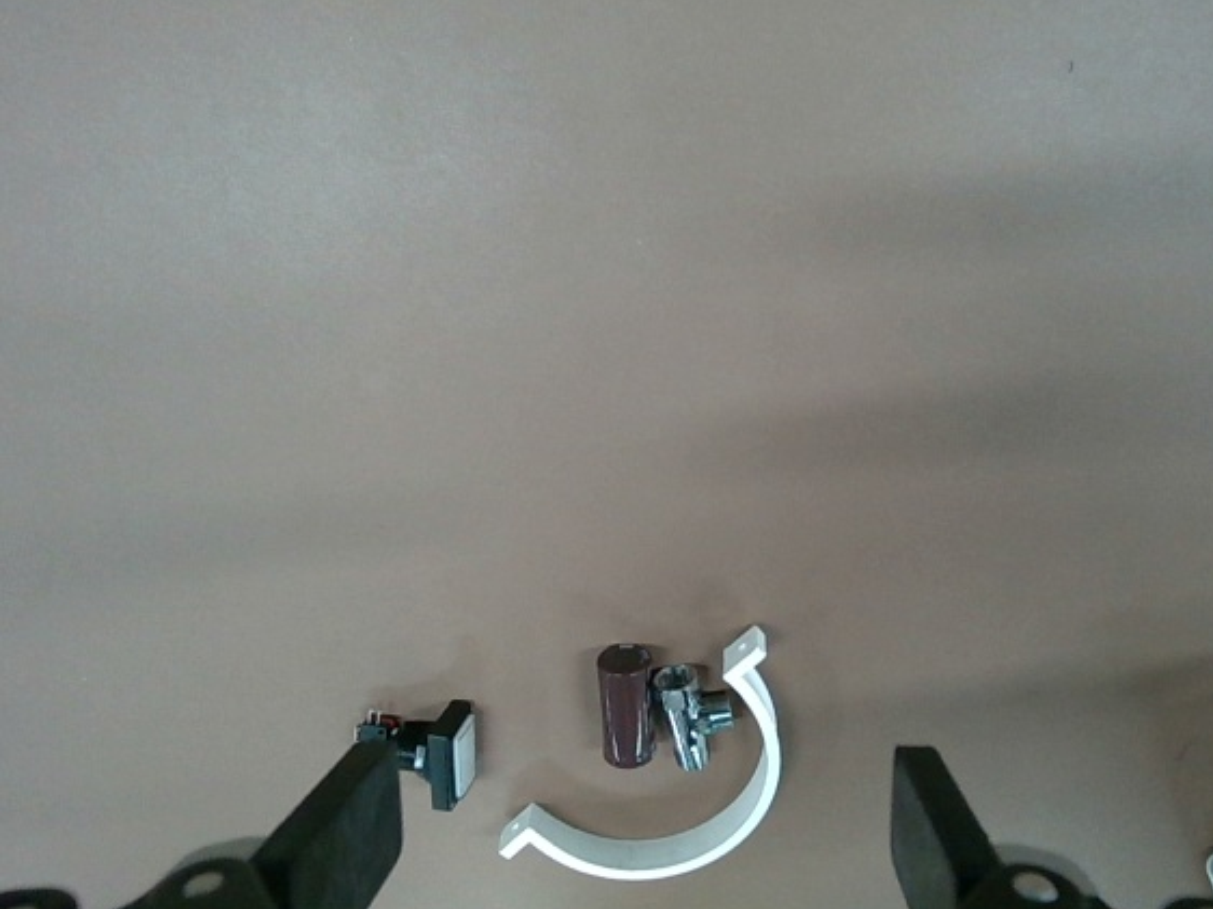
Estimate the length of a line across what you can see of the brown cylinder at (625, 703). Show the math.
True size ~ 6.8 cm
Endpoints: (624, 644), (628, 769)
Size in the image = sqrt((628 - 624)**2 + (769 - 644)**2) = 125 px
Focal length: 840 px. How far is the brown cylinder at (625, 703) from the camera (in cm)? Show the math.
Distance from the camera = focal length * true size / size in the image = 840 * 6.8 / 125 = 45.7 cm
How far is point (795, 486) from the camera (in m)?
0.427
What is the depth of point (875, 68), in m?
0.363
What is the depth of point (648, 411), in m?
0.412
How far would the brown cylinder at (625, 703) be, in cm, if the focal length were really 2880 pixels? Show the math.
Distance from the camera = focal length * true size / size in the image = 2880 * 6.8 / 125 = 156.7 cm
